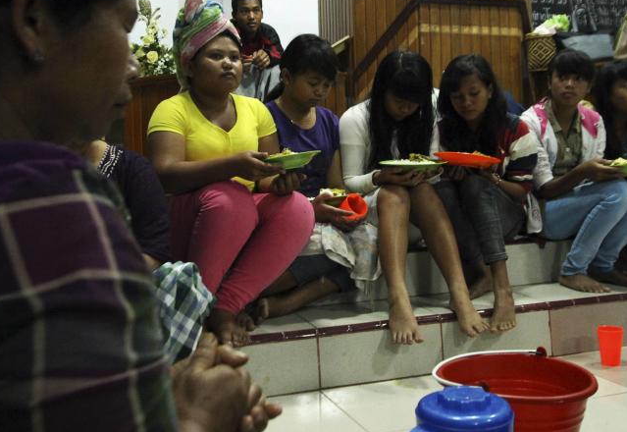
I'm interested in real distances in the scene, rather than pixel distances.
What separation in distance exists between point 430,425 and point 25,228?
892mm

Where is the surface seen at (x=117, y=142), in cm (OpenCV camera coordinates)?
(-102, -38, 338)

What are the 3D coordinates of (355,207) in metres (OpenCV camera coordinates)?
(0.17, -0.03, 2.56)

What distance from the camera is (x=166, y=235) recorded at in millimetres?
2130

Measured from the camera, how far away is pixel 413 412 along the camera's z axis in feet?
6.69

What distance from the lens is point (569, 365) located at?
1.48m

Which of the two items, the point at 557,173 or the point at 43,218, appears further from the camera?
the point at 557,173

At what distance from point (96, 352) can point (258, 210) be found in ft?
6.20

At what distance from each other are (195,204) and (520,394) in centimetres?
119

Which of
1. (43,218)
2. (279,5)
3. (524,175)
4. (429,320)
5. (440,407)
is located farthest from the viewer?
(279,5)

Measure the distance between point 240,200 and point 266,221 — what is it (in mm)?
147

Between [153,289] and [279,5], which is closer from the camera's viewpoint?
[153,289]

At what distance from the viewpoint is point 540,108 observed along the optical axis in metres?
3.10

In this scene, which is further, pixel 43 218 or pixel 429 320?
pixel 429 320

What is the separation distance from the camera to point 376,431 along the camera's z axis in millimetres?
1878

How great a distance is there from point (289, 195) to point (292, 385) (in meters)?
0.64

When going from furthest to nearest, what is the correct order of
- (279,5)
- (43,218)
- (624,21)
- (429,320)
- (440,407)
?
(279,5), (624,21), (429,320), (440,407), (43,218)

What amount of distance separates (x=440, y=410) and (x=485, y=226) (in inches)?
61.4

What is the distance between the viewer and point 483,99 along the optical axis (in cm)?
268

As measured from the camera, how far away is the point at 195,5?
7.43 feet

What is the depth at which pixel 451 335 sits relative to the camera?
2.43m

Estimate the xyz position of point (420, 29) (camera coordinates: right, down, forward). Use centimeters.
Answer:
(66, -114, 394)

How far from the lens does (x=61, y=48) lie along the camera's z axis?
54cm
